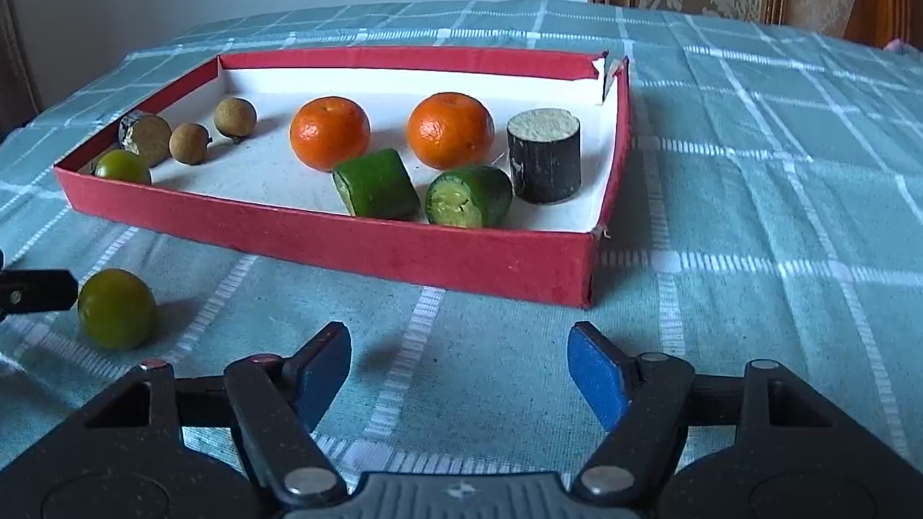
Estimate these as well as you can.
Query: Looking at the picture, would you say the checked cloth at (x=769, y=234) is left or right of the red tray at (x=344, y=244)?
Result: Right
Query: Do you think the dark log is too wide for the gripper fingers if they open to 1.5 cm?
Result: Yep
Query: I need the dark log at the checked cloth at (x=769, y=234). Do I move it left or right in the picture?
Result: Right
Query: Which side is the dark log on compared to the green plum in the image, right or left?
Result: Right
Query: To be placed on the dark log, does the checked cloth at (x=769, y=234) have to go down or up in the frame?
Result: Up
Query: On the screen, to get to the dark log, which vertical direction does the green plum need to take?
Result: Up
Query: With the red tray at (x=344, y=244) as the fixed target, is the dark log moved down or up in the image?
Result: Down
